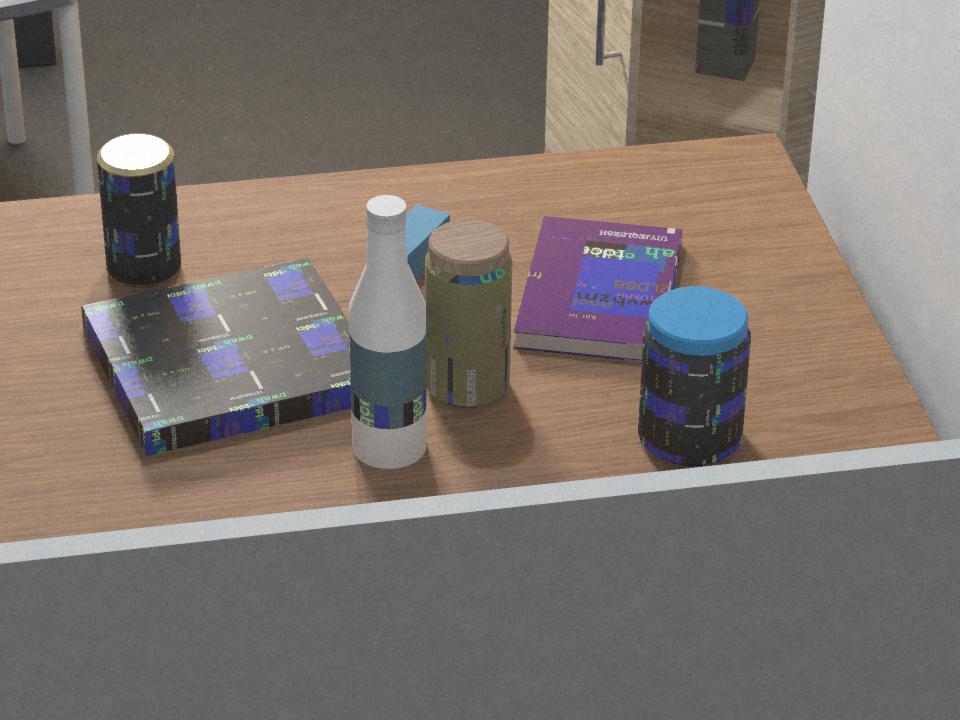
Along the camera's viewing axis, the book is 2.3 m out.
